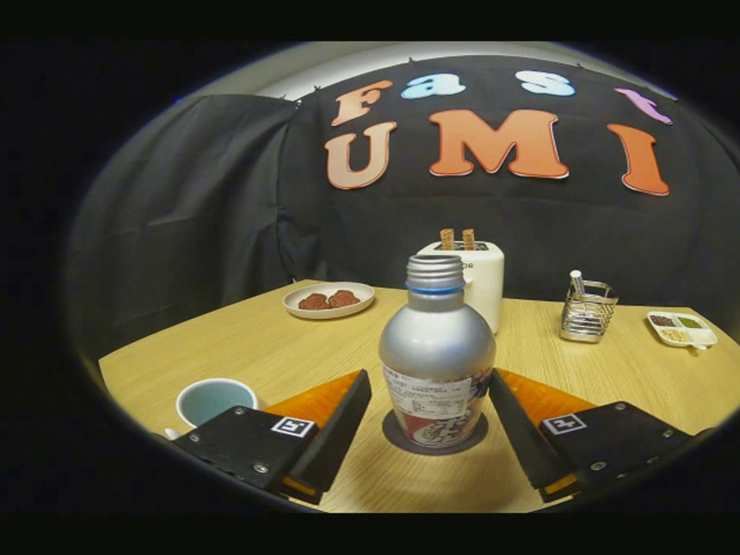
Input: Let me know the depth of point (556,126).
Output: Maybe 15.4 inches.
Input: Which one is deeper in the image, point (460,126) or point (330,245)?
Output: Point (330,245) is further.
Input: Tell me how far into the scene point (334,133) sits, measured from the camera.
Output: That's 30.0 inches.
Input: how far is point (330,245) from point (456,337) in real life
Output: Estimated: 33.3 inches.
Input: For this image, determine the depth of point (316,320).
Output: I'd say 18.3 inches.
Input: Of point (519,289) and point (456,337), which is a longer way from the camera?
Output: Point (519,289) is the farther one.
